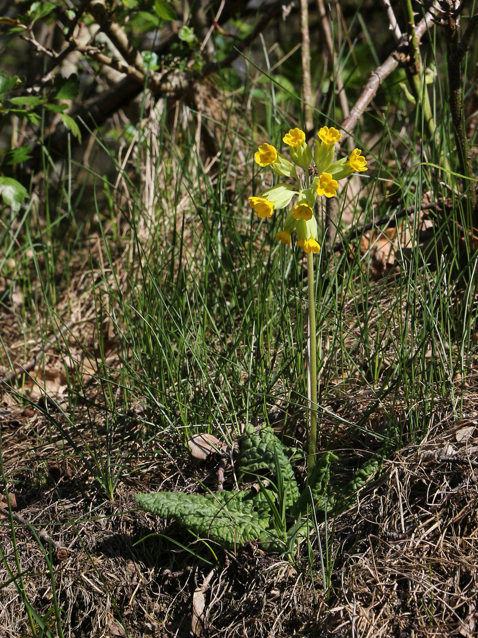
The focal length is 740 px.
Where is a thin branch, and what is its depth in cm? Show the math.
Location: (379, 80)
Edges: (340, 140), (429, 13)
Size in pixels = √((429 - 340)² + (140 - 13)²) = 155 px
Real size ≈ 9.7 cm
Depth = focal length × real size / size in pixels = 740 × 9.7 / 155 = 46.3 cm
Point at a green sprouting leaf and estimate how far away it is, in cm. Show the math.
Location: (215, 513)
Edges: (134, 500), (272, 525)
Size in pixels = √((272 - 134)² + (525 - 500)²) = 140 px
Real size ≈ 6.4 cm
Depth = focal length × real size / size in pixels = 740 × 6.4 / 140 = 33.8 cm
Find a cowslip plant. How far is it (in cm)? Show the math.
Location: (262, 445)
Edges: (262, 547), (323, 126)
Size in pixels = √((323 - 262)² + (547 - 126)²) = 425 px
Real size ≈ 19.2 cm
Depth = focal length × real size / size in pixels = 740 × 19.2 / 425 = 33.4 cm
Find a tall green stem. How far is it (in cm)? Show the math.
Location: (311, 365)
Edges: (309, 476), (311, 252)
Size in pixels = √((311 - 309)² + (476 - 252)²) = 224 px
Real size ≈ 10.0 cm
Depth = focal length × real size / size in pixels = 740 × 10.0 / 224 = 33.0 cm
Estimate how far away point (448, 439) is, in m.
0.343
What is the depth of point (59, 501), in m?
0.370
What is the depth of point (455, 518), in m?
0.318
